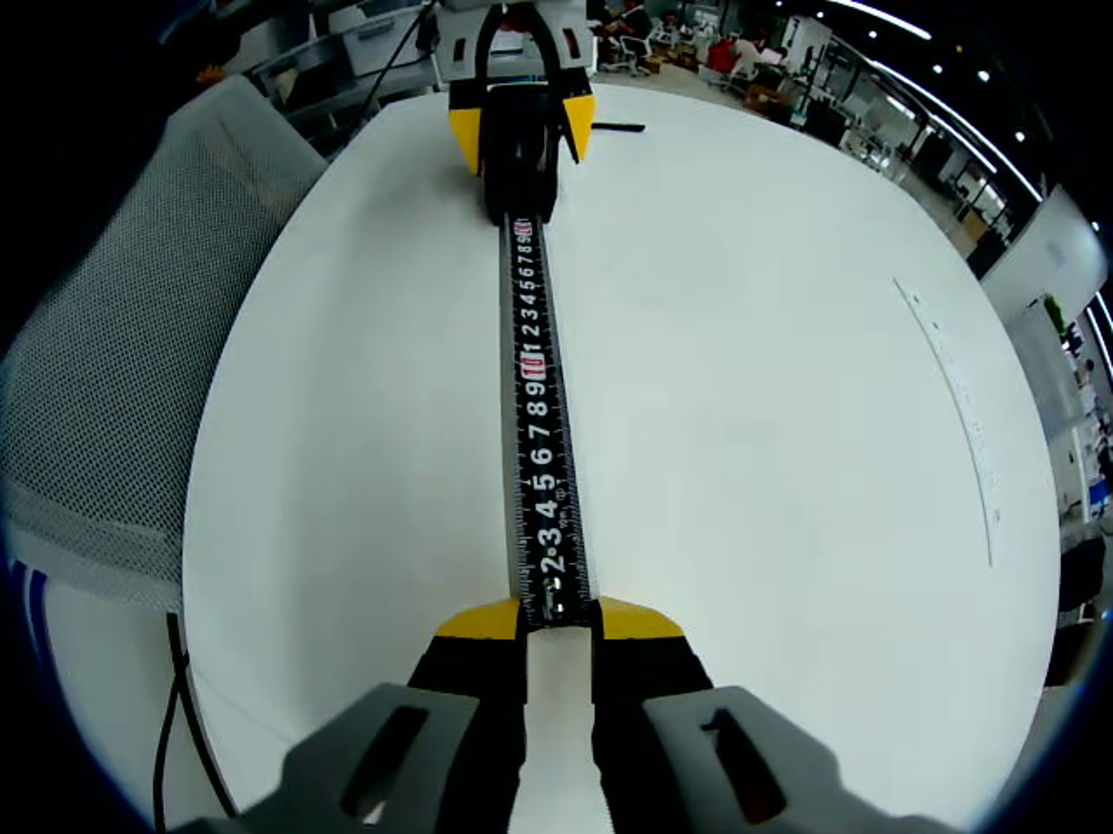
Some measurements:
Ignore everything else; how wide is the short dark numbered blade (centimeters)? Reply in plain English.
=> Just about 2.2 cm.
